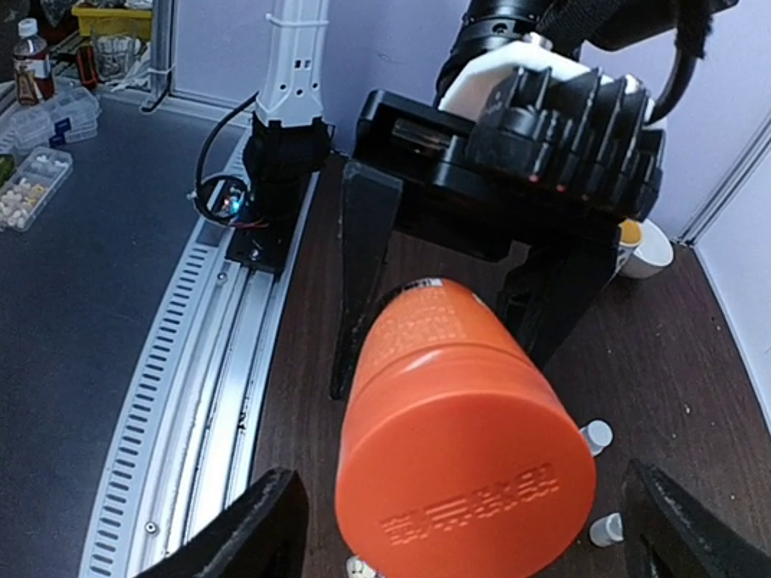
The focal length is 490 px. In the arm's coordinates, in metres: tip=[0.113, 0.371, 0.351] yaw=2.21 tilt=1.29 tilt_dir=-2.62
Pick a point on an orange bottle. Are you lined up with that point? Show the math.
Orange bottle: at (466, 472)
Where the gripper would land if lowered straight down: (463, 495)
Offset right in the image ≈ -0.006 m
Offset up in the image ≈ -0.001 m
Image right, in the arm's axes = (cos(yaw), sin(yaw)) = (cos(2.21), sin(2.21)) = (-0.597, 0.803)
Image up, in the arm's axes = (-sin(yaw), cos(yaw)) = (-0.803, -0.597)
Move = offset right × image right + offset up × image up = -0.006 × (-0.597, 0.803) + (-0.001) × (-0.803, -0.597) = (0.004, -0.004) m
Goal = tip + move = (0.113, 0.371) + (0.004, -0.004) = (0.117, 0.367) m
Distance to move = √(0.004² + (-0.004)²) = 0.006 m
Lined up (within 0.02 m)? 0.006 < 0.02, so yes
